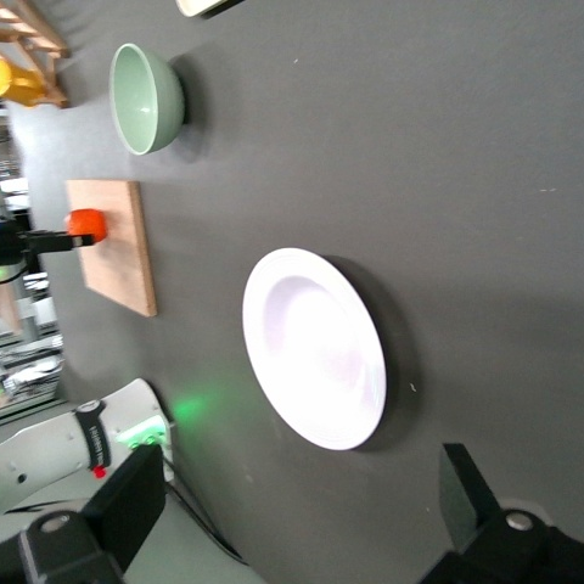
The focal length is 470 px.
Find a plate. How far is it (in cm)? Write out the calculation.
Pixel: (310, 333)
Endpoints: (268, 255), (362, 443)
Span in pixels = √((362 − 268)² + (443 − 255)²) = 210 px
Real span ≈ 21.4 cm
Depth = focal length × real span ÷ span in pixels = 470 × 21.4 ÷ 210 = 47.9 cm
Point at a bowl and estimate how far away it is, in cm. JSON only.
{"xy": [134, 82], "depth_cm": 63.0}
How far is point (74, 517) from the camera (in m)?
0.109
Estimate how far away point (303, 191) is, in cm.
48.8
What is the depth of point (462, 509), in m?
0.121
